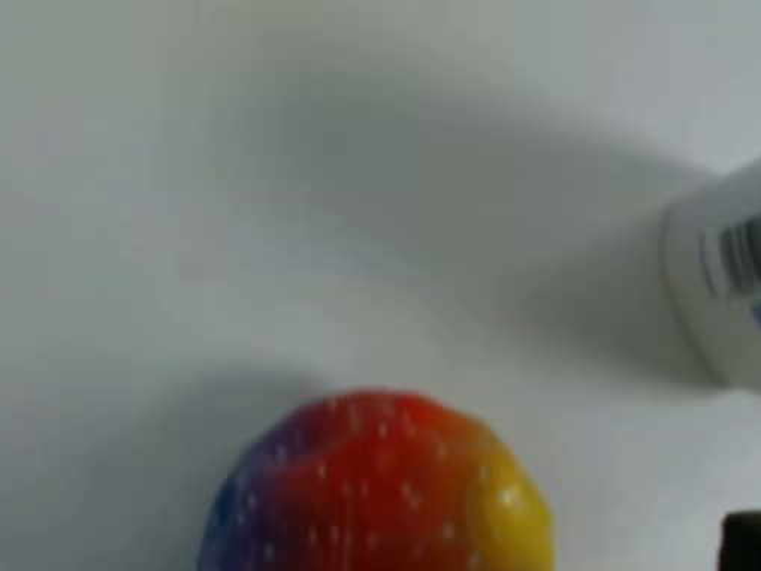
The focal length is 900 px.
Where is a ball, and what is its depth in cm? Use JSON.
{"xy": [374, 556], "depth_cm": 13.6}
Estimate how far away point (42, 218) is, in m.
0.194
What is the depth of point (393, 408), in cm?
15.2
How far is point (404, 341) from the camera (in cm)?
20.3
